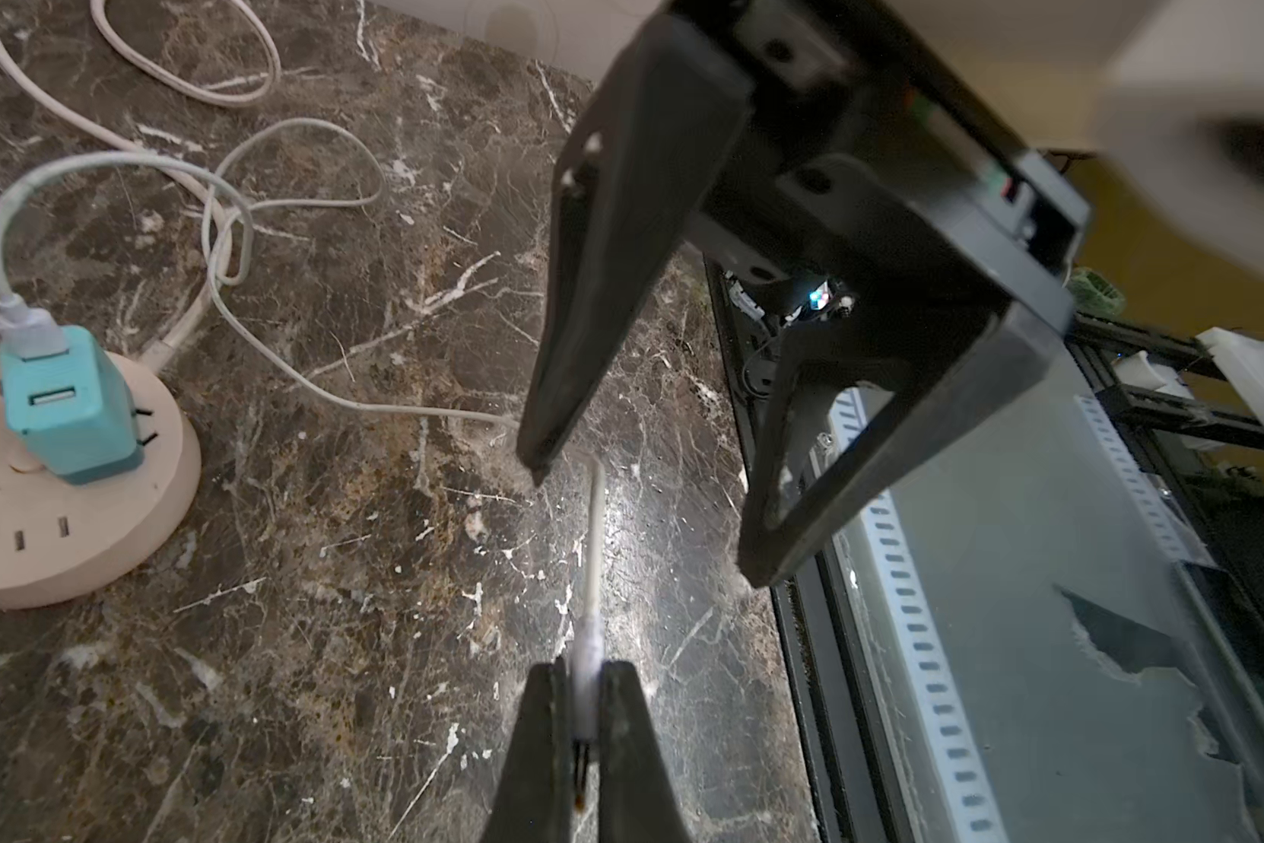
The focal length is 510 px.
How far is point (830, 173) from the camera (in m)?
0.10
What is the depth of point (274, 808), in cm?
20.3
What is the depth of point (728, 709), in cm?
28.2
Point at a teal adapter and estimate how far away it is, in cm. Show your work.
Location: (66, 392)
Opposite edges: (53, 353), (88, 481)
Size in the image = √((88 − 53)² + (481 − 353)²) = 133 px
Physical size ≈ 4.9 cm
Distance = focal length × physical size / size in the image = 510 × 4.9 / 133 = 18.8 cm
